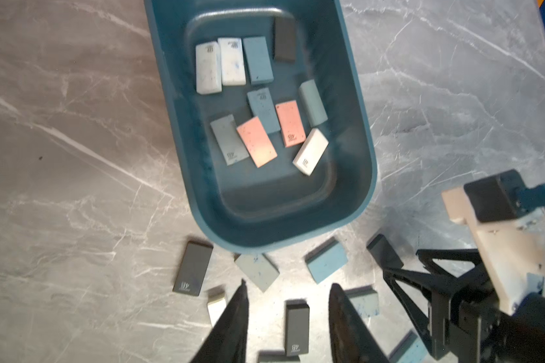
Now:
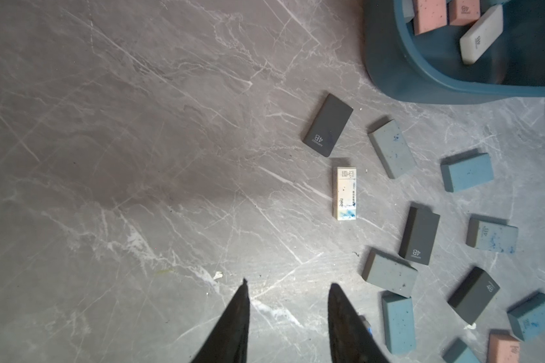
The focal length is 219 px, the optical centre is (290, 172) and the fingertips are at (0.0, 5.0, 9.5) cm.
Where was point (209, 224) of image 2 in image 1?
out of view
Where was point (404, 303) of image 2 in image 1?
out of view
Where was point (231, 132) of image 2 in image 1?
[103, 302]
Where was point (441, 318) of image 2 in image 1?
out of view
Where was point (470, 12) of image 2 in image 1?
[296, 137]
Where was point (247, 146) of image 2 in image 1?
[122, 309]
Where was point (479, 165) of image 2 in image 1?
[333, 254]
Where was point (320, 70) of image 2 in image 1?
[179, 220]
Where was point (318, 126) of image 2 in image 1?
[182, 274]
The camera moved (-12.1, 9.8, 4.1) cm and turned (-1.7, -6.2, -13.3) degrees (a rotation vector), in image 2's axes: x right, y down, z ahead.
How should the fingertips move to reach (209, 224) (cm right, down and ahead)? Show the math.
In image 1: out of view, so can't triangulate
Estimated depth ≈ 18.1 cm
Right of the camera ≈ -6.7 cm
Down from the camera ≈ 4.1 cm
From the fingertips = (right, down, depth) - fingertips = (-6.7, 4.1, 18.1) - (0.0, 5.0, 9.5) = (-6.7, -0.9, 8.6) cm
If I closed now, would that point be between the fingertips? no
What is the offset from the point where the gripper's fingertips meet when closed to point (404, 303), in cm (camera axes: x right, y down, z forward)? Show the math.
In image 1: out of view, so can't triangulate
Estimated depth ≈ 19.4 cm
Right of the camera ≈ 10.1 cm
Down from the camera ≈ 10.9 cm
From the fingertips = (right, down, depth) - fingertips = (10.1, 10.9, 19.4) - (0.0, 5.0, 9.5) = (10.1, 5.9, 9.9) cm
If I closed now, would that point be between the fingertips? no
